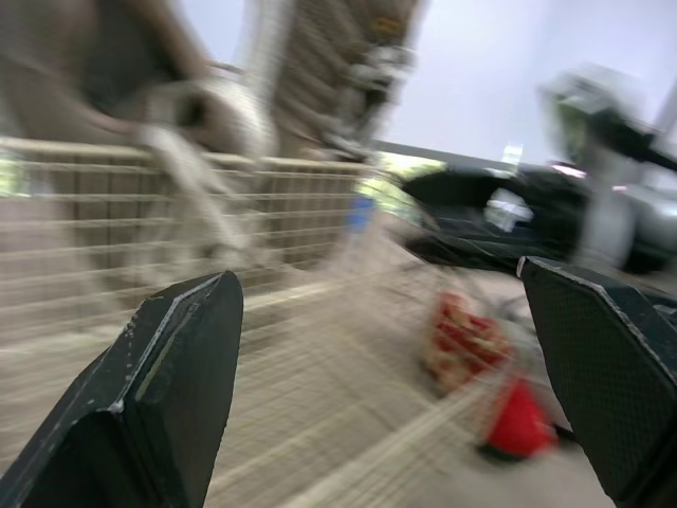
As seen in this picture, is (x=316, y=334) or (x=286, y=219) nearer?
(x=286, y=219)

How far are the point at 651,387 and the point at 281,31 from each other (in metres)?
0.228

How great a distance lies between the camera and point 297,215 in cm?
27.5

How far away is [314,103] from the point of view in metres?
0.260

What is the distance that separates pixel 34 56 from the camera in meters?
0.150

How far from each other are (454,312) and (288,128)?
25.4 centimetres

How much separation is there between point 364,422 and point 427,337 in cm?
14.6

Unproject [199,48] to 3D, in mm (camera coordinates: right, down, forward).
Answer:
(-66, -95, 192)

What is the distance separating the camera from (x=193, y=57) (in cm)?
18.9

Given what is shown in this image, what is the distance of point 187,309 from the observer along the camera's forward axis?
0.235 ft

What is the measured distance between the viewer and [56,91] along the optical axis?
0.523 ft

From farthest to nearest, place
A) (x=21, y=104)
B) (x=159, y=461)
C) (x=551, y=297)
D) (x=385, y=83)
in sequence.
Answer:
(x=385, y=83) > (x=21, y=104) > (x=551, y=297) > (x=159, y=461)

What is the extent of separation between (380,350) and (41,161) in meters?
0.312

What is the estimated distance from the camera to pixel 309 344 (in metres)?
0.381

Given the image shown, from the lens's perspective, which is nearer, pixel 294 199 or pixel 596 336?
pixel 596 336

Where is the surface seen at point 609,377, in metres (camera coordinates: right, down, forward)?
(0.044, 0.021, 0.068)

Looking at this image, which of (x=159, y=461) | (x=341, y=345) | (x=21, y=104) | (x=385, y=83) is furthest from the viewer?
(x=341, y=345)

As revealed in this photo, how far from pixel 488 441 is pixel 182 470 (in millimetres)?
311

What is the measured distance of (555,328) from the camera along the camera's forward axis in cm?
8.6

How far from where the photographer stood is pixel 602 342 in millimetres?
70

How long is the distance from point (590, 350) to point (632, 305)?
0.010m

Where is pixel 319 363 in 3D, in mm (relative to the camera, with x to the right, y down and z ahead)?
(-18, 96, 360)

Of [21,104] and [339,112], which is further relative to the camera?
[339,112]
